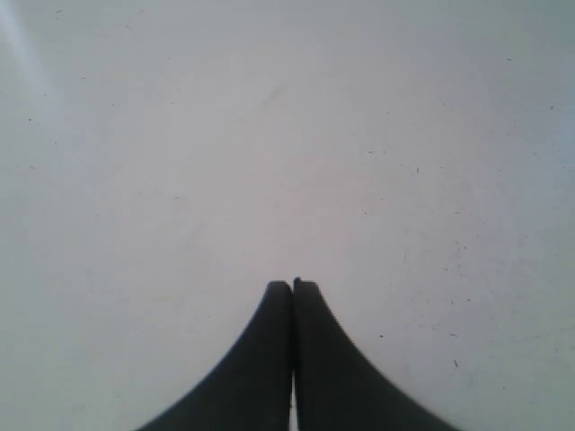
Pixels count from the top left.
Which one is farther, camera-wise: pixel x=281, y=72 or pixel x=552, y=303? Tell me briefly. Between pixel x=281, y=72 and pixel x=552, y=303, the one lying at greater depth is pixel x=281, y=72.
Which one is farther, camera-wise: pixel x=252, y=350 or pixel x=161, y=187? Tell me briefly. Between pixel x=252, y=350 and pixel x=161, y=187, the one lying at greater depth is pixel x=161, y=187.
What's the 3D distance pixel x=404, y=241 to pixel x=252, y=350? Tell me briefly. A string stretched from pixel x=404, y=241 to pixel x=252, y=350 would measure 23.3 centimeters.
